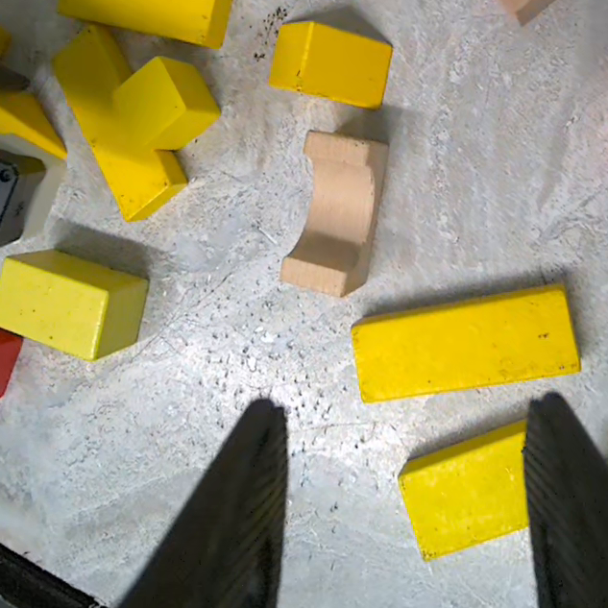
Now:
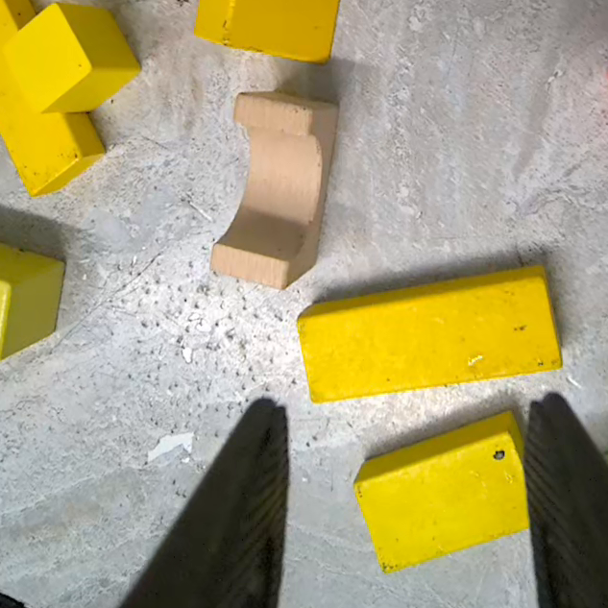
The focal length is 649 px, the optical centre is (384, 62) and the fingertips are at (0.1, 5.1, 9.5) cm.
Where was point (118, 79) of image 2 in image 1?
[204, 121]
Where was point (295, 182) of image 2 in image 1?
[351, 207]
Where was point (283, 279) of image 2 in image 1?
[341, 289]
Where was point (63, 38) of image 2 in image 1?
[163, 84]
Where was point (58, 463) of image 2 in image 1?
[132, 463]
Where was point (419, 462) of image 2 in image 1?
[455, 457]
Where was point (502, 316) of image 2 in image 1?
[528, 325]
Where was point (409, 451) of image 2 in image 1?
[447, 451]
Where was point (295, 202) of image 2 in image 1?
[351, 225]
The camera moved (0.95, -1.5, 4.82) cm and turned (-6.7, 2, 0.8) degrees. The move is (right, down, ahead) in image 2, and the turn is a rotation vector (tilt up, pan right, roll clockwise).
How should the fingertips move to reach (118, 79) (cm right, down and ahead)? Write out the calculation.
In image 1: (204, 121)
Lens distortion: small
With the camera's turn undone = (204, 121) rotated by (6.7, -2, -0.8) degrees = (180, 48)
Disparity in x = 180 - 118 = 62 px
Pixels from centre = 180 - 384 = -204 px
Depth = (focal length * move right - pixels from centre * move ahead) / disparity = (649 * 0.95 - (-204) * 4.82) / 62 = (616.55 - (-983.28)) / 62 = 1599.83 / 62 = 25.8 cm
Right of the camera = (x - centre x) * depth / focal length = (118 - 384) * 25.8 / 649 = -10.6 cm
Down from the camera = (y - centre y) * depth / focal length = (79 - 62) * 25.8 / 649 = 0.7 cm
Offset = (right, down, depth) - fingertips = (-10.6, 0.7, 25.8) - (0.1, 5.1, 9.5) = (-10.7, -4.4, 16.3) cm
Would closing now pinch that exact spot? no
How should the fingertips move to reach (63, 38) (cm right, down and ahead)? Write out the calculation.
In image 1: (163, 84)
Lens distortion: small
With the camera's turn undone = (163, 84) rotated by (6.7, -2, -0.8) degrees = (137, 11)
Disparity in x = 137 - 63 = 74 px
Pixels from centre = 137 - 384 = -247 px
Depth = (focal length * move right - pixels from centre * move ahead) / disparity = (649 * 0.95 - (-247) * 4.82) / 74 = (616.55 - (-1190.54)) / 74 = 1807.09 / 74 = 24.4 cm
Right of the camera = (x - centre x) * depth / focal length = (63 - 384) * 24.4 / 649 = -12.1 cm
Down from the camera = (y - centre y) * depth / focal length = (38 - 62) * 24.4 / 649 = -0.9 cm
Offset = (right, down, depth) - fingertips = (-12.1, -0.9, 24.4) - (0.1, 5.1, 9.5) = (-12.2, -6.0, 14.9) cm
Would closing now pinch that exact spot? no
